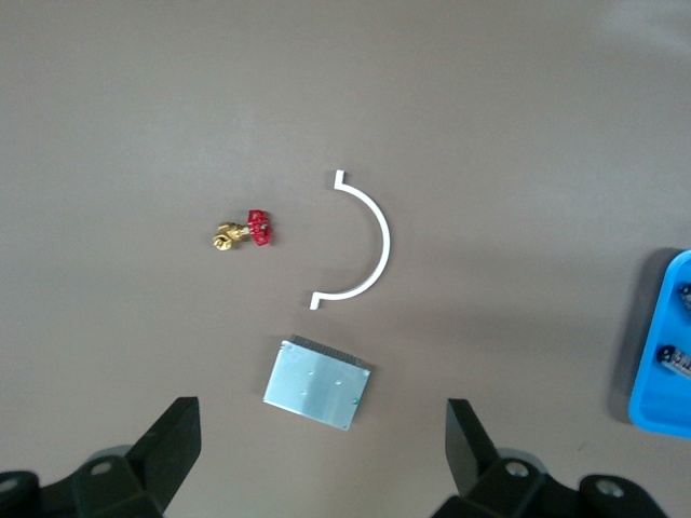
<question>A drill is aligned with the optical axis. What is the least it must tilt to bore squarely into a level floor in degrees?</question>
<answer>8</answer>
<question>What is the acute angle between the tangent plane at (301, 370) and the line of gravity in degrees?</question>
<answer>89</answer>
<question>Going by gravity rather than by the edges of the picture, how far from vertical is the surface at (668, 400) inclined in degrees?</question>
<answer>87</answer>
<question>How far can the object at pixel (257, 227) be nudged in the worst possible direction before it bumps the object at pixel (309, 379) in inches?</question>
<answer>5.4</answer>
